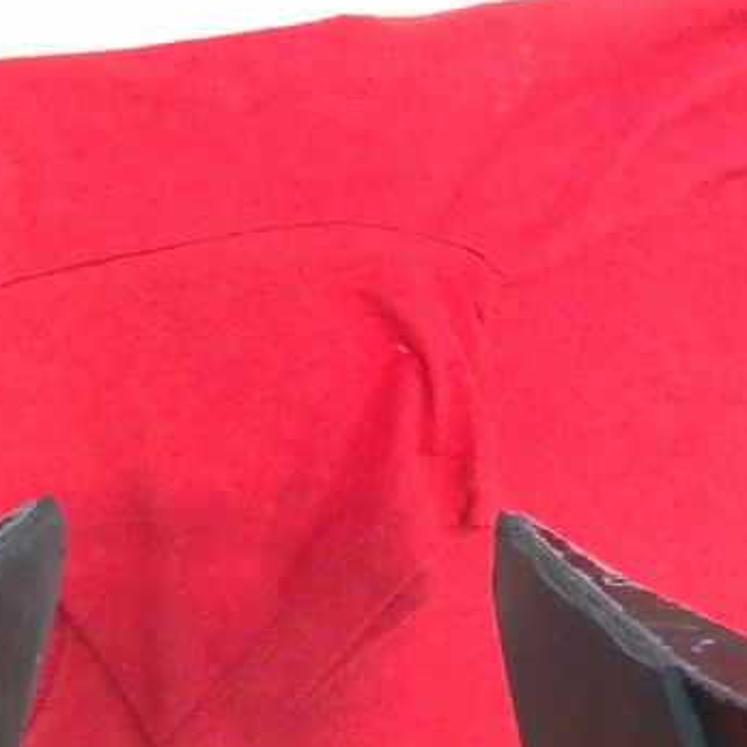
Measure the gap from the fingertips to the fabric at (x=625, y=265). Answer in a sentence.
The distance from the fingertips to the fabric at (x=625, y=265) is 25.4 centimeters.
